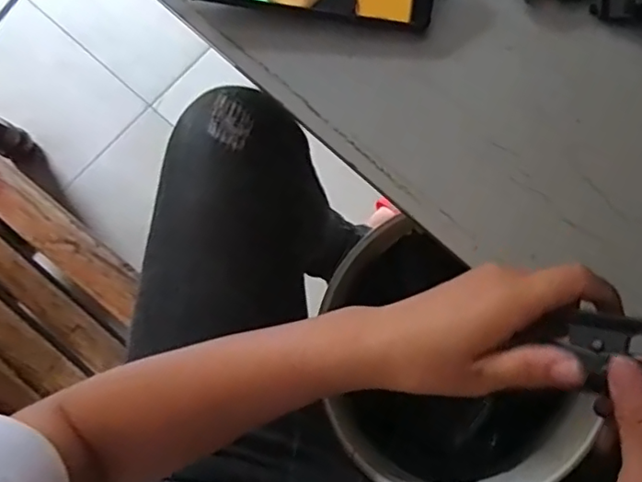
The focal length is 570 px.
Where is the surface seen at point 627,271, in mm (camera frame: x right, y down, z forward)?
(199, 21, 341)

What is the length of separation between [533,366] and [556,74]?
0.221 meters

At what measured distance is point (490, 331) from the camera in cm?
27.3

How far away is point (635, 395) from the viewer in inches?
9.41

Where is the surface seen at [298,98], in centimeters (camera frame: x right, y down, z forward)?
(-1.3, -9.8, 39.6)

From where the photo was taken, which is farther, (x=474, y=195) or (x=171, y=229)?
(x=171, y=229)

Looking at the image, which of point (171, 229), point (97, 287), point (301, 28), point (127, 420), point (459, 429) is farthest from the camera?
point (97, 287)

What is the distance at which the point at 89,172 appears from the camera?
1.062 m

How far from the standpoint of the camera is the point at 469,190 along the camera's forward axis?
0.374 meters

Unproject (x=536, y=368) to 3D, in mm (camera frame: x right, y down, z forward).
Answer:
(100, 59, 253)

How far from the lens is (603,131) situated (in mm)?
359

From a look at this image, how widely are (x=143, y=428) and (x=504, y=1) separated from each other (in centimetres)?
35.5

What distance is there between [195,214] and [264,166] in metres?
0.070

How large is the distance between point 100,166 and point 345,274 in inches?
25.27

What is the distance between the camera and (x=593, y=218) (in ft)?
1.158

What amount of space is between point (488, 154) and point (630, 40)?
13.0 cm

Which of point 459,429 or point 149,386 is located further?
point 459,429

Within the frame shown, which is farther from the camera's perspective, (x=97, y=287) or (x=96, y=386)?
(x=97, y=287)

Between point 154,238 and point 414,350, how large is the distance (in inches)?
12.09

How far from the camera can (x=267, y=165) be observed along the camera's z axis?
511mm

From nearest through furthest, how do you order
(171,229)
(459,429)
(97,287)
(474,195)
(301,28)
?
(474,195) → (301,28) → (171,229) → (459,429) → (97,287)

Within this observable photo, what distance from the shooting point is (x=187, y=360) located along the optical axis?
34.2cm

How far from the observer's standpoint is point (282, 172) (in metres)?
0.532
